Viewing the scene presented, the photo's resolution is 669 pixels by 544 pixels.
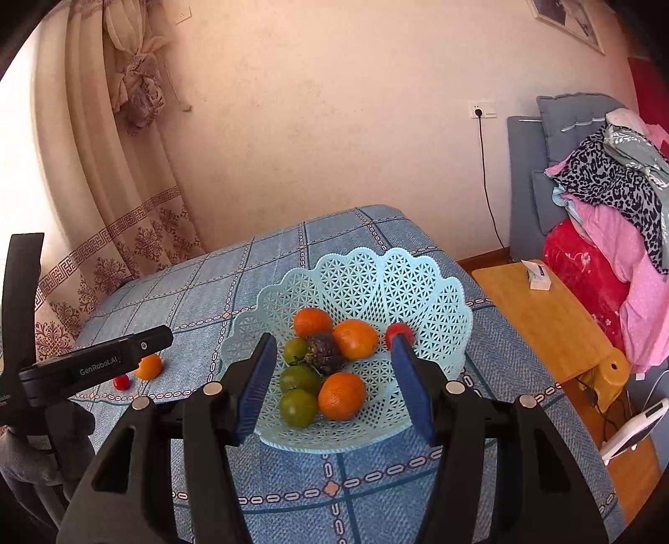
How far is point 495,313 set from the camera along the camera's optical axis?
0.753 ft

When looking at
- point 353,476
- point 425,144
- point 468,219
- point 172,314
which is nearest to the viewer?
point 353,476

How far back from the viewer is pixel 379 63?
2.743 feet

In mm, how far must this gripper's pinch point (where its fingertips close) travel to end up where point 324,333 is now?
91

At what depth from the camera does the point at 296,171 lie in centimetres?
107.9

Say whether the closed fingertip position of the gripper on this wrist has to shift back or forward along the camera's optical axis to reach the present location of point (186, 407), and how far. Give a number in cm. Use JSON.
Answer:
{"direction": "back", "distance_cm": 6.5}

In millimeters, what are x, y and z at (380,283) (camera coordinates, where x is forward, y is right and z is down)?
(273, 52, 9)

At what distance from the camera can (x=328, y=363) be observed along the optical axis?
0.666 feet

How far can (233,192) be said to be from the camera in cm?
110.2

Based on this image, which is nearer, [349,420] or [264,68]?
[349,420]

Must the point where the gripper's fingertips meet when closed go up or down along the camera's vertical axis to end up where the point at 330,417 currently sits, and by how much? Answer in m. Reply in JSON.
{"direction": "down", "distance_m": 0.066}

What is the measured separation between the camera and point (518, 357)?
0.577 feet

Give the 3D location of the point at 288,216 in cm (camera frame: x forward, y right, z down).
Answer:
(118.5, -20.4, -27.7)

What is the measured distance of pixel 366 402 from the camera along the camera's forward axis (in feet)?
0.618

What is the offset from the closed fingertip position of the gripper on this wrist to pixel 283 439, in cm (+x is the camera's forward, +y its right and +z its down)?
(0.9, -3.2, 6.8)

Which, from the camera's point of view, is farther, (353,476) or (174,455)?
(174,455)

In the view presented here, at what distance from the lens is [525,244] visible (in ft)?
3.789

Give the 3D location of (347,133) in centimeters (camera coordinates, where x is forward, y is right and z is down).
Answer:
(100.6, 7.1, -61.9)

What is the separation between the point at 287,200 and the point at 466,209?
92.4cm

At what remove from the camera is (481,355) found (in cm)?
19.3

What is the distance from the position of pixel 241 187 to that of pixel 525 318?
1273mm

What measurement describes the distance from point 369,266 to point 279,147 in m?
0.958

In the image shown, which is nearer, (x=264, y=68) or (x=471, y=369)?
(x=471, y=369)

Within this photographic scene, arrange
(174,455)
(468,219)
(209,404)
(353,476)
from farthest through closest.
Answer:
1. (468,219)
2. (174,455)
3. (353,476)
4. (209,404)

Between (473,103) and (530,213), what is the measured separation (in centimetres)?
64.3

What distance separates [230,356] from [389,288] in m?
0.173

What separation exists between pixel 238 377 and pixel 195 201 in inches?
49.55
